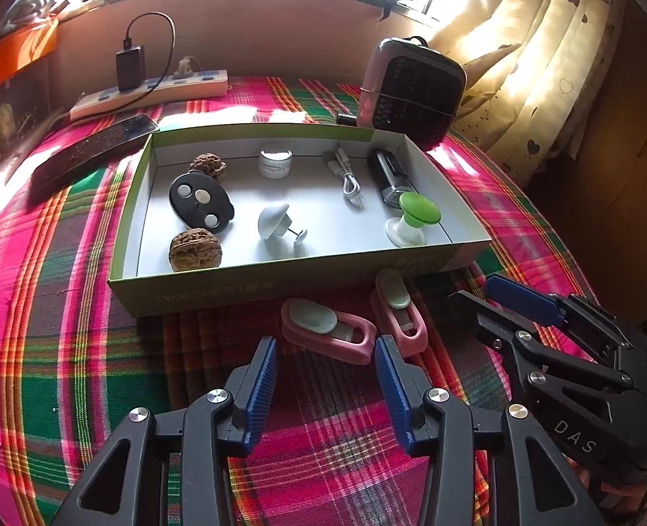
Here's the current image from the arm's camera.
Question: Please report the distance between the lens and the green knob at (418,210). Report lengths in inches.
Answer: about 7.0 in

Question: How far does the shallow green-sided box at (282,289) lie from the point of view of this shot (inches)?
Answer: about 5.5 in

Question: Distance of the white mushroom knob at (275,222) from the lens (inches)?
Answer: about 6.2 in

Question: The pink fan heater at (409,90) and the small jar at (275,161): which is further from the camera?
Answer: the pink fan heater

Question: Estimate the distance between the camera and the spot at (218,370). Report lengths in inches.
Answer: about 4.7 in

